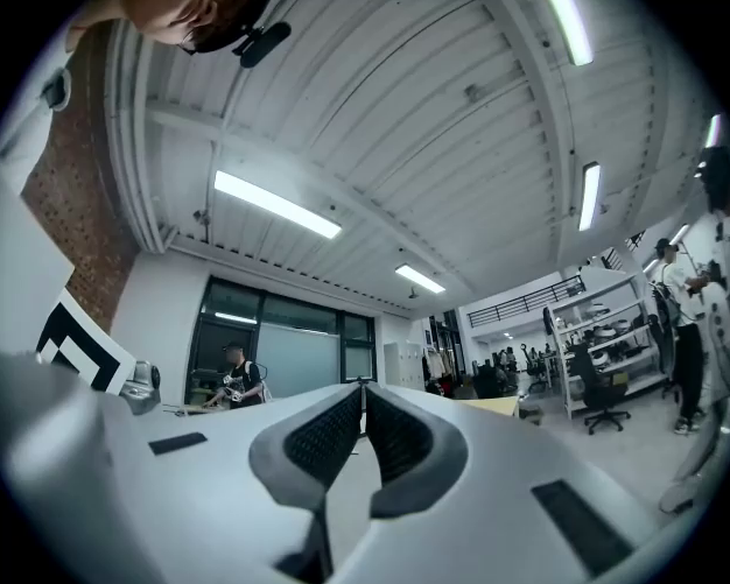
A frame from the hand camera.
(1) Is the surface at (266,212) further back in the scene than the surface at (465,160)? Write 1 for yes and 0 for no.
Solution: 1
(2) depth of the surface at (201,318)
[meters]
Solution: I'd say 2.03m.
(3) How far away from the viewer does the surface at (314,387) sit in meters?
Solution: Around 2.87m.
(4) How much distance separates the camera from the surface at (415,342) in meters?
Solution: It's roughly 4.66m from the lens.
(5) quick q: the surface at (267,232) farther from cam than the surface at (442,345)? Write 1 for yes and 0 for no.
Solution: 0
